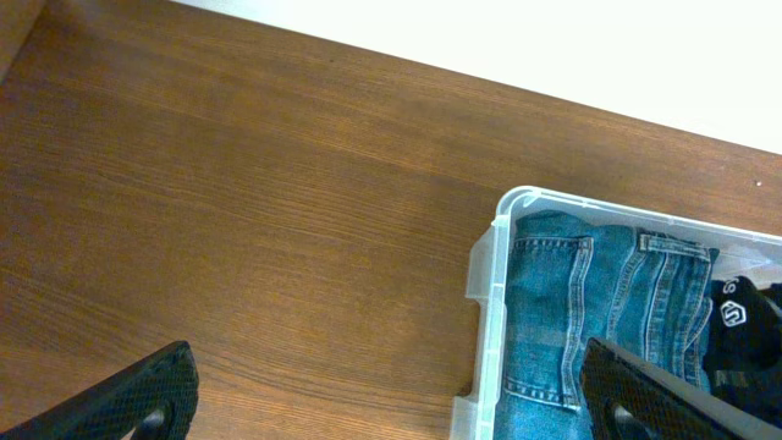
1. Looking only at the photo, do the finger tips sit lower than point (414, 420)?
no
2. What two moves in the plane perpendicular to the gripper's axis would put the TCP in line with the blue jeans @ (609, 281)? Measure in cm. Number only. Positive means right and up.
18.8, -12.5
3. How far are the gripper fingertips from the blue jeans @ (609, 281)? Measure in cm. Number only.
31.0
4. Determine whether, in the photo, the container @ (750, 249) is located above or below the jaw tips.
above
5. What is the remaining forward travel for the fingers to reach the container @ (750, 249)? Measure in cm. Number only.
24.1
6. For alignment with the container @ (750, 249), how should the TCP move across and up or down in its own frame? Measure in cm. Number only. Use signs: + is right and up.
32.8, -10.9
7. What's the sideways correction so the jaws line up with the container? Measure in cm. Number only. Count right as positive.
32.8
